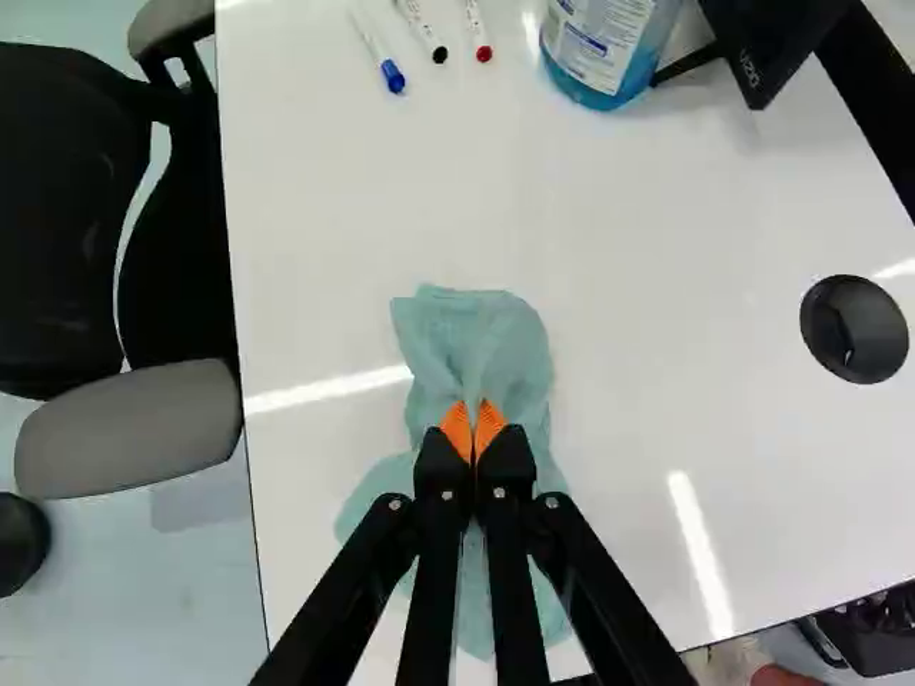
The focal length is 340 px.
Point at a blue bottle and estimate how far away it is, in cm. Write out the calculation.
Location: (602, 46)
Endpoints: (543, 55), (659, 55)
Size in pixels = 659 − 543 = 116 px
Real size ≈ 9.9 cm
Depth = focal length × real size / size in pixels = 340 × 9.9 / 116 = 29.0 cm
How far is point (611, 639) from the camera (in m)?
0.09
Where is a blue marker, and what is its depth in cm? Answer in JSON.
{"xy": [392, 75], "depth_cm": 32.4}
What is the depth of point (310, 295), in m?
0.30
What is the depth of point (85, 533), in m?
1.02
